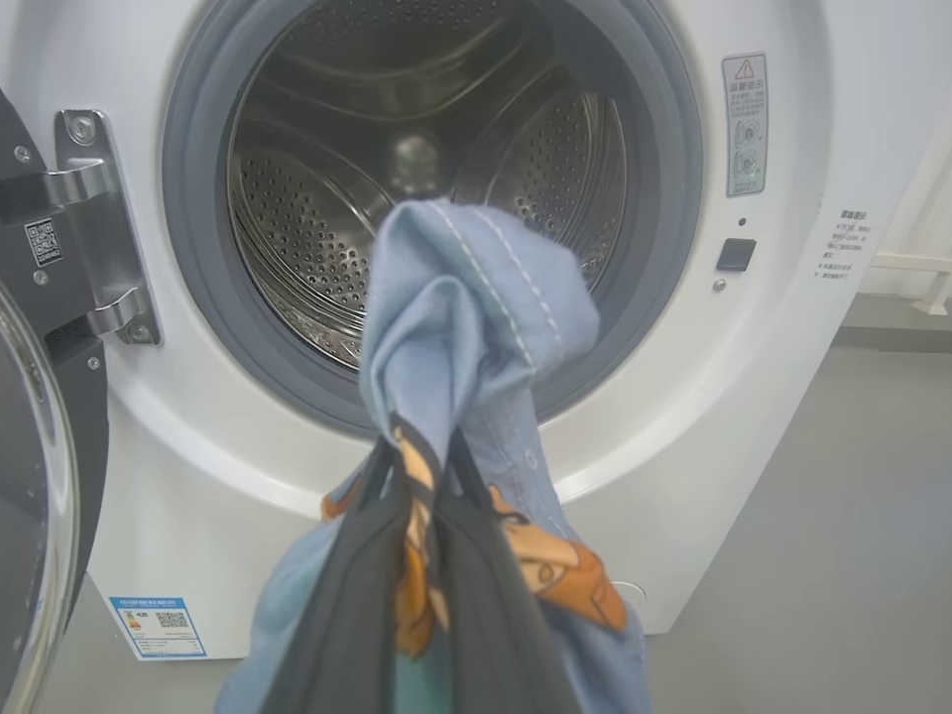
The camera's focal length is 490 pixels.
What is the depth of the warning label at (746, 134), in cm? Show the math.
Real span ~ 8.0 cm
Endpoints: (744, 56), (749, 194)
Span in the image = sqrt((749 - 744)**2 + (194 - 56)**2) = 138 px
Distance = focal length * real span / span in the image = 490 * 8.0 / 138 = 28.4 cm
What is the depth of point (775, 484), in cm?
76.9
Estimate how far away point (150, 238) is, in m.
0.285
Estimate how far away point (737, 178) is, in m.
0.296
